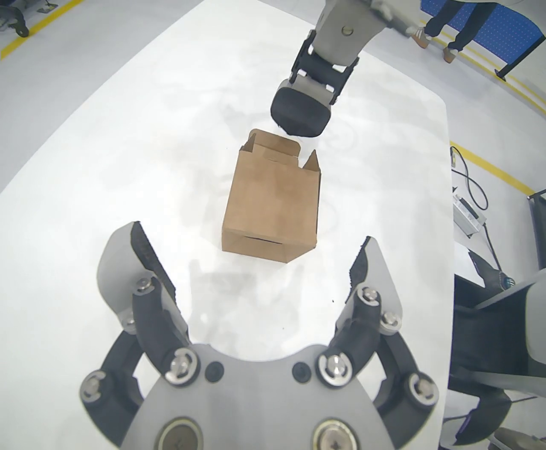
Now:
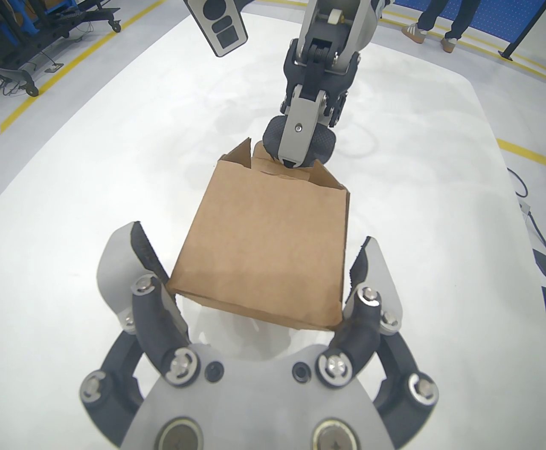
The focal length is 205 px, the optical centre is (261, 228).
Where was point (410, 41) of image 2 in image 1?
[415, 45]
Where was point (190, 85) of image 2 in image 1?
[210, 71]
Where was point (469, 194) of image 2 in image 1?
[415, 198]
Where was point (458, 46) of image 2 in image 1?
[459, 57]
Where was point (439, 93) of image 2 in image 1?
[416, 112]
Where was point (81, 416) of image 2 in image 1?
hidden
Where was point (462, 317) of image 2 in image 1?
hidden
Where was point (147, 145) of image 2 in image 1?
[173, 121]
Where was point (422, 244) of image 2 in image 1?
[371, 229]
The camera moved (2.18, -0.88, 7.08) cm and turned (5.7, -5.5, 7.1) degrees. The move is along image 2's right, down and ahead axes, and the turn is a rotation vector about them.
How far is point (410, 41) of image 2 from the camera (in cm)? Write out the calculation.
Same point in image 1: (415, 45)
Lens distortion: too large to triangulate
Depth by eye ~ 173.3 cm
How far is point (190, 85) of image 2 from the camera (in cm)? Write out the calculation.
Same point in image 1: (210, 71)
Lens distortion: too large to triangulate
Depth by eye ~ 28.6 cm
